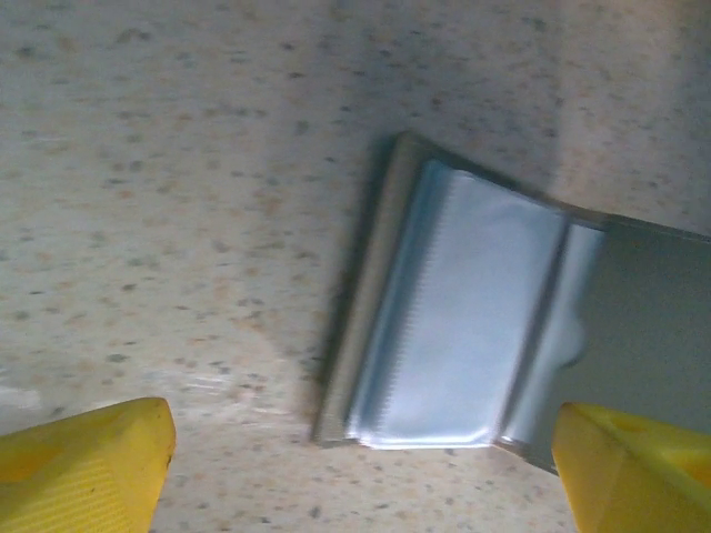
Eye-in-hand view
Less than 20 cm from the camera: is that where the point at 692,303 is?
Yes.
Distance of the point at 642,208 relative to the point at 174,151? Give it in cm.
19.9
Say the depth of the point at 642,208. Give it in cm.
19.8
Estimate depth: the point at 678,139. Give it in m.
0.199
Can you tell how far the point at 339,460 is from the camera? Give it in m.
0.155
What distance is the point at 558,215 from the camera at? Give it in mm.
158
